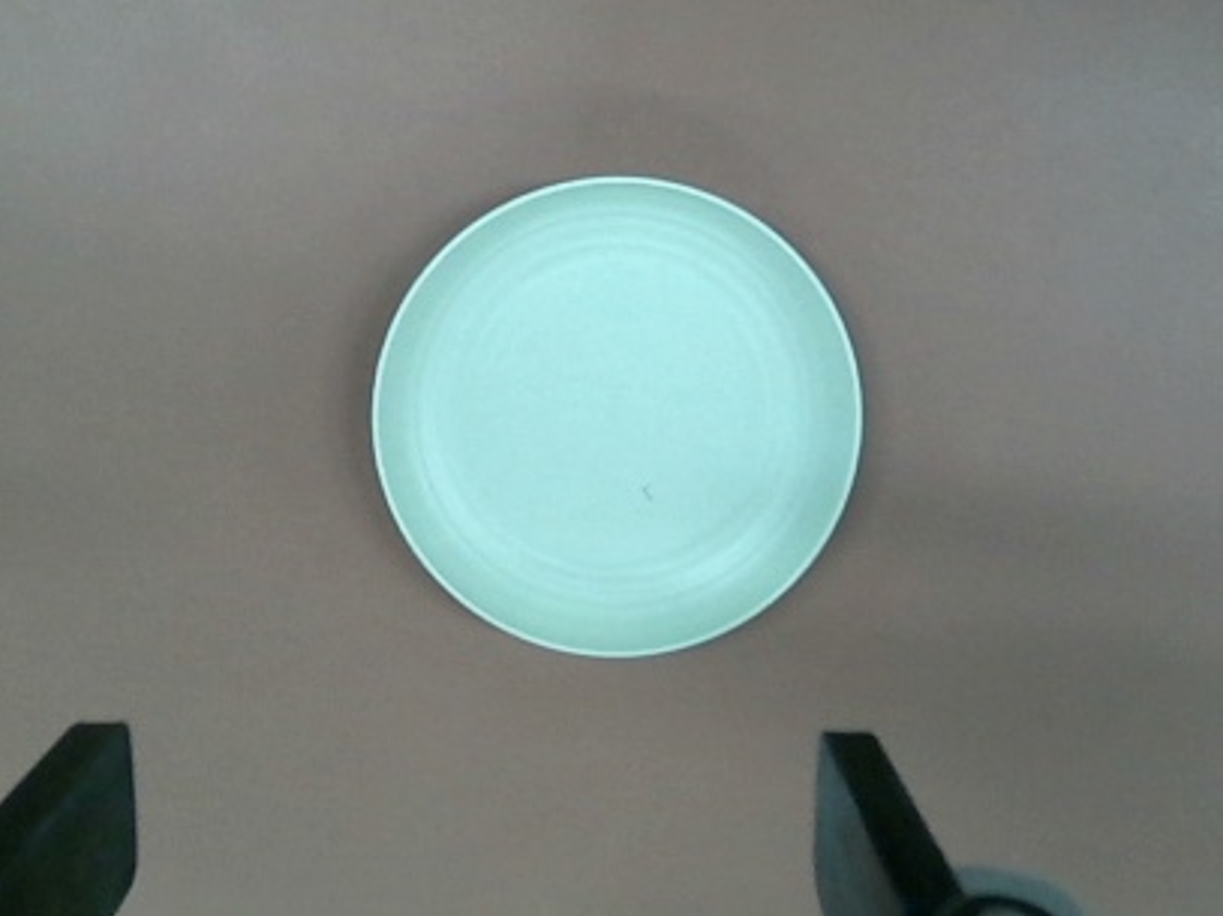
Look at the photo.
- the pale mint green plate near (620, 400) breadth (inches): 8.9
- range to the pale mint green plate near (620, 400) (inches): 21.8
